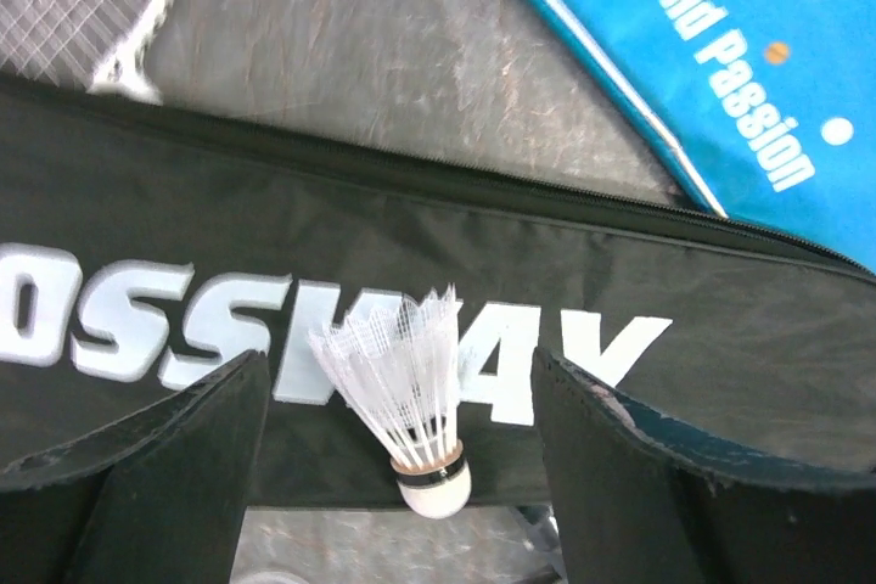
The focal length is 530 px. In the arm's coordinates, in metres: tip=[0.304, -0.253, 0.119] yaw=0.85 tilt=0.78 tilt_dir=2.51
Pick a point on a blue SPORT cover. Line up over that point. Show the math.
Blue SPORT cover: at (759, 85)
Where the gripper would land: (414, 321)
Gap right in the picture ≈ 0.140 m
Gap up in the picture ≈ 0.095 m
Picture right, in the arm's axes = (cos(yaw), sin(yaw)) = (cos(0.85), sin(0.85)) = (0.660, 0.751)
Picture up, in the arm's axes = (-sin(yaw), cos(yaw)) = (-0.751, 0.660)
Move = gap right · picture right + gap up · picture up = 0.140 · (0.660, 0.751) + 0.095 · (-0.751, 0.660) = (0.021, 0.168) m
Goal = tip + move = (0.304, -0.253) + (0.021, 0.168) = (0.325, -0.085) m
Distance to move = √(0.021² + 0.168²) = 0.169 m
Lined up to begin with (within 0.02 m)? 0.169 ≥ 0.02, so no
